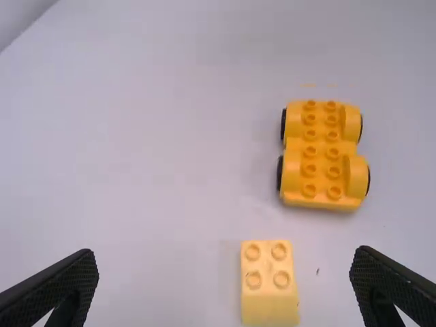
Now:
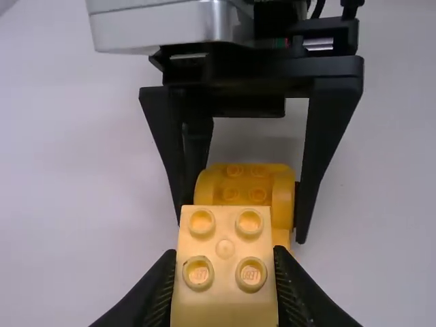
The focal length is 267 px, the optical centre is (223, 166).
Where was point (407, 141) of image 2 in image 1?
[420, 101]
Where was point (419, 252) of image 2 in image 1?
[418, 171]
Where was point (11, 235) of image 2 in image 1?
[110, 142]
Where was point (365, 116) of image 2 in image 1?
[388, 81]
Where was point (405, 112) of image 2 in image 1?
[421, 80]
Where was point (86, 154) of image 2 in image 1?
[163, 92]
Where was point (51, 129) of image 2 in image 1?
[132, 72]
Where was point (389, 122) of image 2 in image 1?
[407, 87]
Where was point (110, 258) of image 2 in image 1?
[188, 161]
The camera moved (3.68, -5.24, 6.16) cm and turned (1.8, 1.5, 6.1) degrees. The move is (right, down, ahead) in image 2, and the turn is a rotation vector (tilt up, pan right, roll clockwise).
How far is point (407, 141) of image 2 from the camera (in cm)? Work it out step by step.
In image 1: (420, 101)
Lens distortion: small
Without the rotation = (420, 101) rotated by (-1.8, -1.5, -6.1) degrees = (401, 91)
Disparity in y = 91 - 141 = -50 px
Pixels from centre = 91 - 166 = -75 px
Depth = (focal length * move down - pixels from centre * move ahead) / disparity = (267 * (-5.24) - (-75) * 6.16) / (-50) = (-1399.08 - (-462)) / (-50) = -937.08 / (-50) = 18.7 cm
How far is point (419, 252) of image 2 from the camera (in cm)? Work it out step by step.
In image 1: (418, 171)
Lens distortion: small
Without the rotation = (418, 171) rotated by (-1.8, -1.5, -6.1) degrees = (407, 159)
Disparity in y = 159 - 252 = -93 px
Pixels from centre = 159 - 166 = -7 px
Depth = (focal length * move down - pixels from centre * move ahead) / disparity = (267 * (-5.24) - (-7) * 6.16) / (-93) = (-1399.08 - (-43.12)) / (-93) = -1355.96 / (-93) = 14.6 cm
